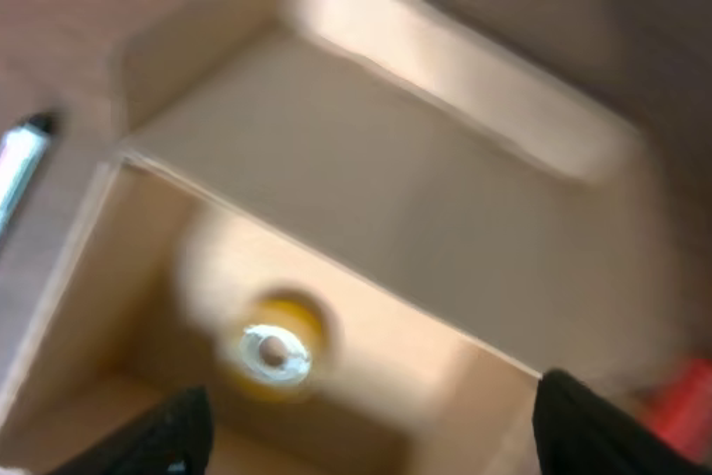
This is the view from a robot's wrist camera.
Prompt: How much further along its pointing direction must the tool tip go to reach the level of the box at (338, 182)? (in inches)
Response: About 4.6 in

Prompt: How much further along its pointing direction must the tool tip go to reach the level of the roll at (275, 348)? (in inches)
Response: About 5.9 in

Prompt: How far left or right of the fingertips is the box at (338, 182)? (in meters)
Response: 0.011 m to the left

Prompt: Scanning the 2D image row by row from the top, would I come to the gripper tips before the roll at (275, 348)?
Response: No

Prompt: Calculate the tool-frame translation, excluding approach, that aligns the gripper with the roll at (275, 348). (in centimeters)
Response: 5.2 cm to the left / 9.5 cm down

